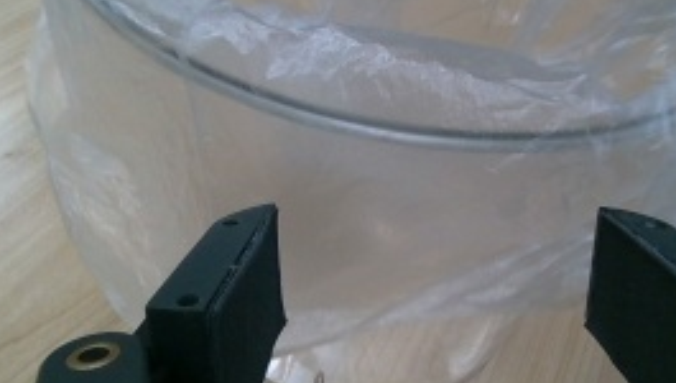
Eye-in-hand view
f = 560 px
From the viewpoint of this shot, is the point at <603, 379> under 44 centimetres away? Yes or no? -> yes
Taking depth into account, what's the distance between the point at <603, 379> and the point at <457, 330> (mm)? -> Straight line: 65 millimetres.
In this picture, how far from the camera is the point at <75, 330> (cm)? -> The point at <75, 330> sits about 22.6 centimetres away.
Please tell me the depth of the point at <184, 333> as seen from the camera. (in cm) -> 7.0 centimetres.
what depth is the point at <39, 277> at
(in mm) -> 241 millimetres or so.
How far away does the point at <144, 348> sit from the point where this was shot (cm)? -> I'd estimate 7.1 centimetres.
